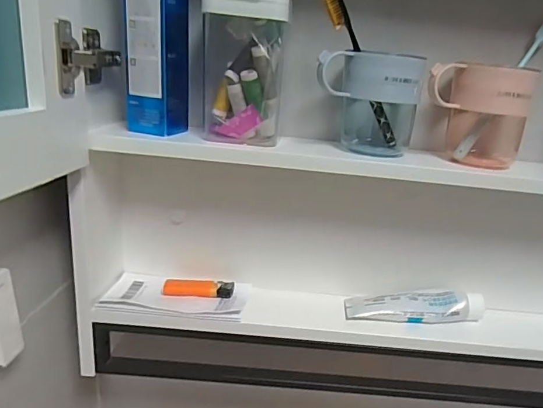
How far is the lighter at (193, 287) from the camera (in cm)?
53.7
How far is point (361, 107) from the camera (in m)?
0.440
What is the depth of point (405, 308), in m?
0.534
